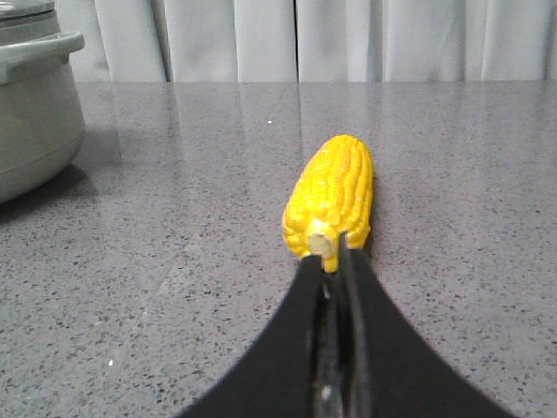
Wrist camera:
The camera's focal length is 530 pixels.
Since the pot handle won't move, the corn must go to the left in the image to meet it.
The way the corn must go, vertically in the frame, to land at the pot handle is up.
